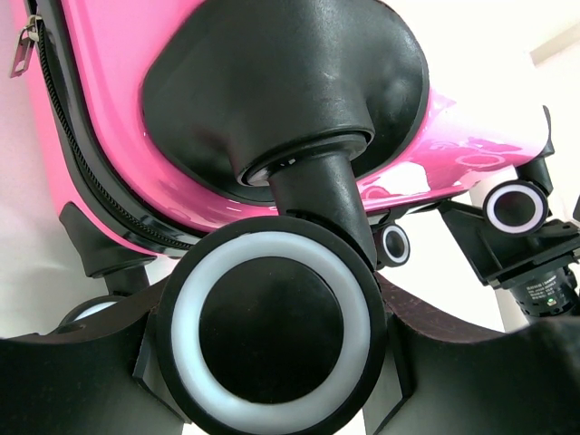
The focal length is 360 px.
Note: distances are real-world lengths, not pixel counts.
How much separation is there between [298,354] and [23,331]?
20.7 cm

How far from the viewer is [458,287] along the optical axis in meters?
0.598

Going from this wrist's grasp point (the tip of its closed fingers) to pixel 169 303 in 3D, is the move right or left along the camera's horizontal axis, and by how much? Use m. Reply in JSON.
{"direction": "left", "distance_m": 0.023}

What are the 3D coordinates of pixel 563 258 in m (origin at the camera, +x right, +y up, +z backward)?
(0.255, -0.034, -0.331)

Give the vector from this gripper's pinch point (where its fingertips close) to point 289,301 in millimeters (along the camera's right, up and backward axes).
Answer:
(5, -3, 63)

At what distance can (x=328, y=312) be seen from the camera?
0.281 feet

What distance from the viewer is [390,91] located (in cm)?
11.6

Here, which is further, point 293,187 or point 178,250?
point 178,250

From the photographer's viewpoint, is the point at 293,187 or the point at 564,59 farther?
the point at 564,59

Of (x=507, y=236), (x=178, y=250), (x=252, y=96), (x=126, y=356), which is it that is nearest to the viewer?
(x=126, y=356)

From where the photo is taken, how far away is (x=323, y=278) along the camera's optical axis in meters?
0.087

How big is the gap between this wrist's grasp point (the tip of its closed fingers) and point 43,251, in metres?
0.172

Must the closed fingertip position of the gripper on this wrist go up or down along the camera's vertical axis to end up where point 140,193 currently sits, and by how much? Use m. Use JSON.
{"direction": "up", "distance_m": 0.028}

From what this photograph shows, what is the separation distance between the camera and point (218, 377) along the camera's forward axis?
3.27 inches

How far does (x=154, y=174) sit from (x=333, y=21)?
8.1cm

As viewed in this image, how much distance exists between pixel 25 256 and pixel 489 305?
0.717m

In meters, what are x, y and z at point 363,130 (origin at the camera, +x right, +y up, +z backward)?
(0.020, 0.026, -0.099)

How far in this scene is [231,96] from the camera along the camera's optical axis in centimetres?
10.4

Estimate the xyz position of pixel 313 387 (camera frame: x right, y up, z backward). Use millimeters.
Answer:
(5, -39, -83)

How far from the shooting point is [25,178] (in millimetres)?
229

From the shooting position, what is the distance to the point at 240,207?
5.97 inches

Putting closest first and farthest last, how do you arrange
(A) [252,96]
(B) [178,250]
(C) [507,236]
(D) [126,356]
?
(D) [126,356] < (A) [252,96] < (B) [178,250] < (C) [507,236]

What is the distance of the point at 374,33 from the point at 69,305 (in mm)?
236

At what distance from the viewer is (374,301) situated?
0.279 ft

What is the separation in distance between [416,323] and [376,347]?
0.013 metres

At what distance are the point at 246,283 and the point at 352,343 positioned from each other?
0.029 meters

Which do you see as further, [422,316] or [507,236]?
[507,236]
